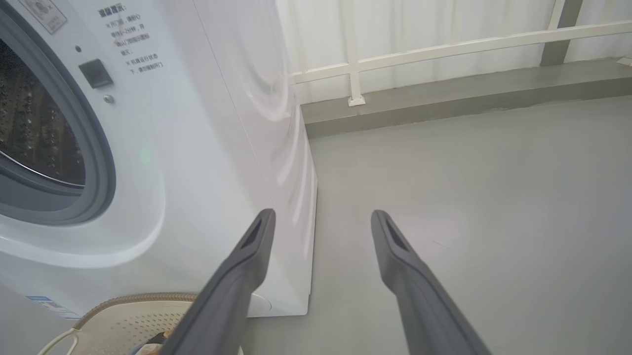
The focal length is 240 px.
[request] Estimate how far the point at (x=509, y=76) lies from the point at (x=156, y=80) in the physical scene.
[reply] 133 centimetres
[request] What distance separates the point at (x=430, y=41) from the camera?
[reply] 95 centimetres
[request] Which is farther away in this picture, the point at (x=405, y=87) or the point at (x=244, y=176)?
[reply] the point at (x=405, y=87)
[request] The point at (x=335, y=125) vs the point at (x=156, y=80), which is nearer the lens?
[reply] the point at (x=156, y=80)
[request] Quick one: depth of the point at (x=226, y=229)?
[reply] 30 centimetres
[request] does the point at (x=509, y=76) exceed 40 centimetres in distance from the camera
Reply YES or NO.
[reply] YES
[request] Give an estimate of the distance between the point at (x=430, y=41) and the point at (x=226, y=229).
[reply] 110 centimetres
